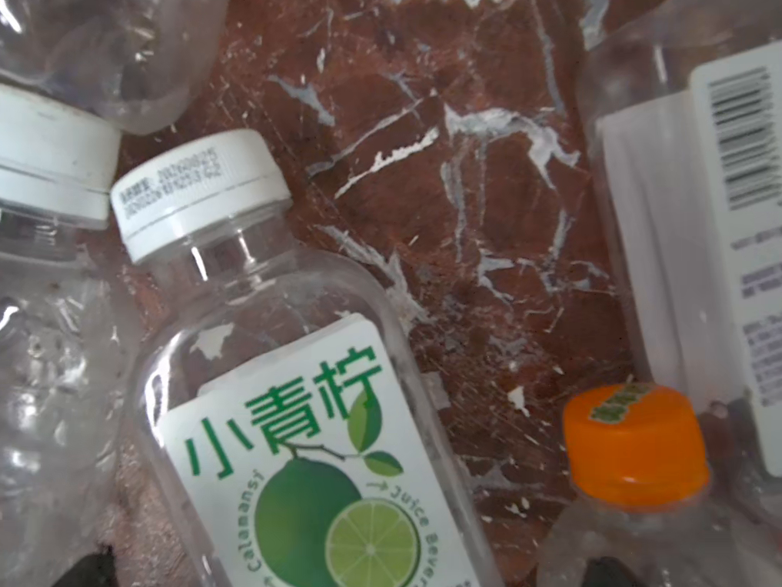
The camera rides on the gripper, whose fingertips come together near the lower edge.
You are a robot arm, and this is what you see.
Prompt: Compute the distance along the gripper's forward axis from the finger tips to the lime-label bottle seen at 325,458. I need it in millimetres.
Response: 26 mm

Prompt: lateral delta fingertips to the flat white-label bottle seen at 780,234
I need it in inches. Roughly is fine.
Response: right by 4 in

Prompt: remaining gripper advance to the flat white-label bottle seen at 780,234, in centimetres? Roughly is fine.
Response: 5 cm

